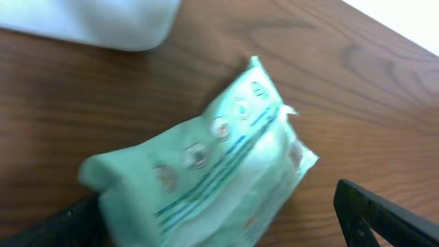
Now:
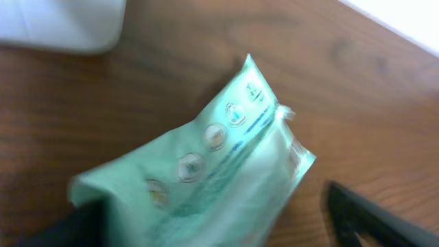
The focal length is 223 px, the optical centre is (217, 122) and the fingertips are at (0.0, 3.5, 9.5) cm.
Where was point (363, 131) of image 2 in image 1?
[369, 131]
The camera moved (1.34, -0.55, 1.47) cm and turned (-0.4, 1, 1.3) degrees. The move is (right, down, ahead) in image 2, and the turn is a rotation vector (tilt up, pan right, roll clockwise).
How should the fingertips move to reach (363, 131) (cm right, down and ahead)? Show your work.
Match in image 1: (369, 131)
Lens distortion: small
Without the rotation = (369, 131) rotated by (0.4, -1, -1.3) degrees = (363, 126)
Disparity in y = 126 − 131 = -5 px, too small to triangulate
Depth ≈ 22.2 cm
Right of the camera = (x − centre x) × depth ÷ focal length = (363 − 217) × 22.2 ÷ 223 = 14.5 cm
Down from the camera = (y − centre y) × depth ÷ focal length = (131 − 122) × 22.2 ÷ 223 = 0.9 cm
From the fingertips = (right, down, depth) − fingertips = (14.5, 0.9, 22.2) − (0.0, 3.5, 9.5) = (14.5, -2.6, 12.7) cm
Is that point where the fingertips would close? no
